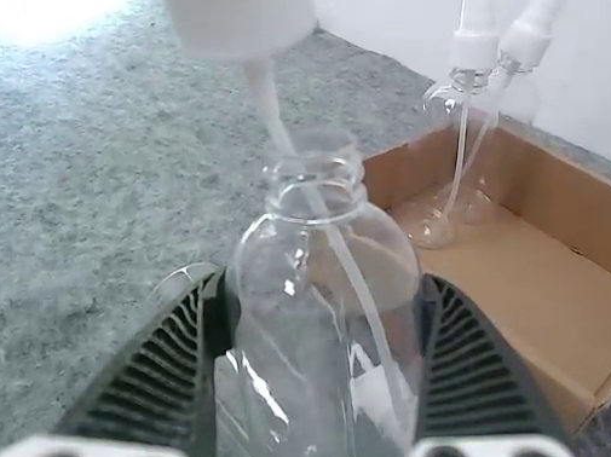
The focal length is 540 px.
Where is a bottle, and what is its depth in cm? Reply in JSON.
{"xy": [311, 374], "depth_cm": 11.9}
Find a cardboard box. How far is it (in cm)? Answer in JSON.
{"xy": [581, 271], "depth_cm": 37.1}
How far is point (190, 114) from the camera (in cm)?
47.6
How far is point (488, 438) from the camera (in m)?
0.078
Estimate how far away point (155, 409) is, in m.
0.087
